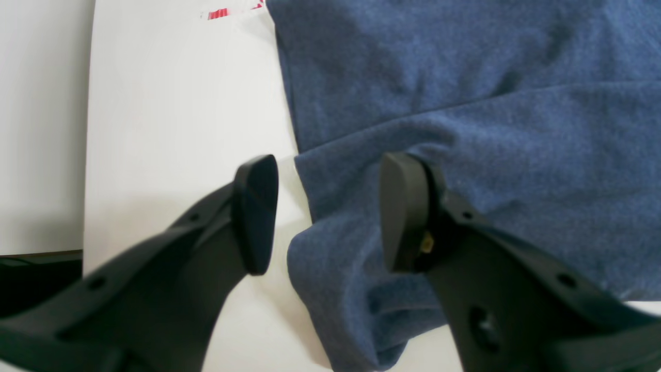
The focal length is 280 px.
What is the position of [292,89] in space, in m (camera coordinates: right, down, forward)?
(-0.038, -0.086, 0.243)

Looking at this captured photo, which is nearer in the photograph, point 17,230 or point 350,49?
point 350,49

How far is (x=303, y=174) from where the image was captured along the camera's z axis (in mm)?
226

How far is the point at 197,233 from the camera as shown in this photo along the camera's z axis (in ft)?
0.246

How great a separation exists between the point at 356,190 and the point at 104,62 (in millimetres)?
339

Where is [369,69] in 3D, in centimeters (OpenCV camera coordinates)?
(2.6, -9.5, 22.3)

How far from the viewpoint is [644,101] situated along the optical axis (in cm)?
16.8

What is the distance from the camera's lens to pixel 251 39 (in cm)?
26.0

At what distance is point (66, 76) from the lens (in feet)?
1.200

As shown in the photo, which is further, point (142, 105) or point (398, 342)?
point (142, 105)

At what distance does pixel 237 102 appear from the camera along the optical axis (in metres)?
0.257

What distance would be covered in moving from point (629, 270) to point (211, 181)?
0.302 metres

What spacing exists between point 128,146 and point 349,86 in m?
0.241

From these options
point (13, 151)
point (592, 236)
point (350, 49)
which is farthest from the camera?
point (13, 151)

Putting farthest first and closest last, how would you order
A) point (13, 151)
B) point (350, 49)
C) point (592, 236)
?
point (13, 151) → point (350, 49) → point (592, 236)

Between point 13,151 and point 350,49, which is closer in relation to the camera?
point 350,49

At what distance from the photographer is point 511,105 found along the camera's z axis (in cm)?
18.9

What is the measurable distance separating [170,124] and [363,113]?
0.195m

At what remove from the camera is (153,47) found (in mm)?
299

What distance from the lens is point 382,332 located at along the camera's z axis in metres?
0.193

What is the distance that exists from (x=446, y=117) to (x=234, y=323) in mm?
232

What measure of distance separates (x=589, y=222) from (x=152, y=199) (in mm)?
349

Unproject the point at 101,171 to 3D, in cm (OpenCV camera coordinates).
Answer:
(-25.2, -1.9, 29.9)
